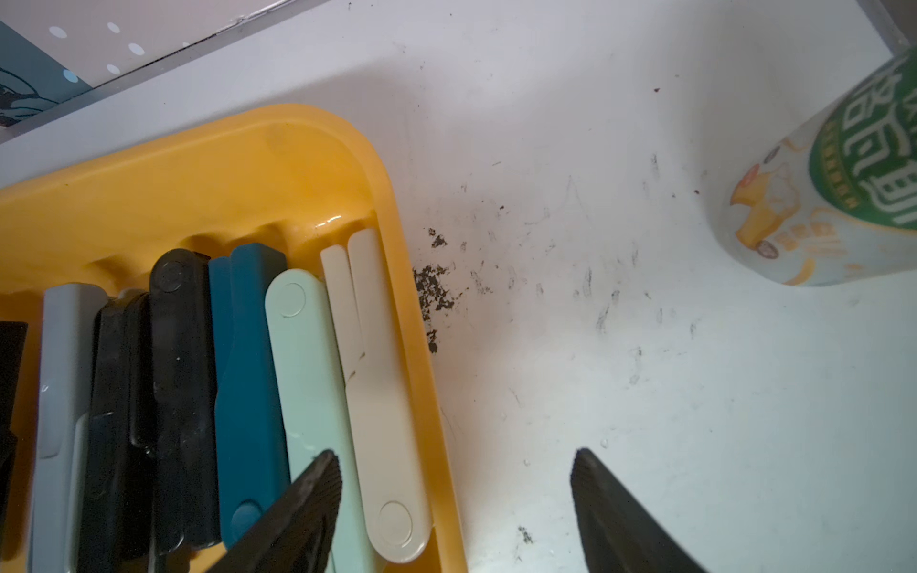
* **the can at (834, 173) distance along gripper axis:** 0.051 meters
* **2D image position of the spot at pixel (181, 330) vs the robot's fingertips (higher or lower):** higher
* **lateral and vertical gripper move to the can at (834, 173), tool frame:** 0.127 meters to the right, 0.070 meters up
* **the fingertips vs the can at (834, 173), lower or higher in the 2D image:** lower
